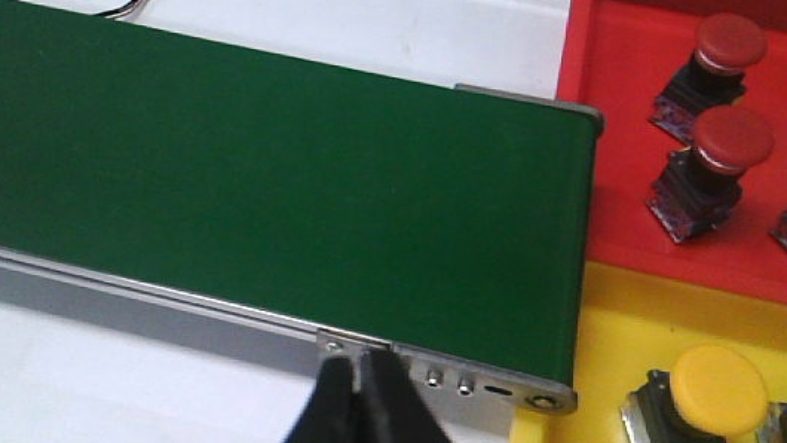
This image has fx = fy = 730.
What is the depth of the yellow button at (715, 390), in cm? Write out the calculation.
Actual size ≈ 3.7 cm
Edges: (676, 404), (761, 376)
Size in the image = √((761 - 676)² + (404 - 376)²) = 89 px
Distance from the camera = focal length · actual size / size in the image = 730 · 3.7 / 89 = 30.3 cm
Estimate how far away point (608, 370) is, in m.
0.376
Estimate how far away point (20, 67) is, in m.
0.393
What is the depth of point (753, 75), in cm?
48.4
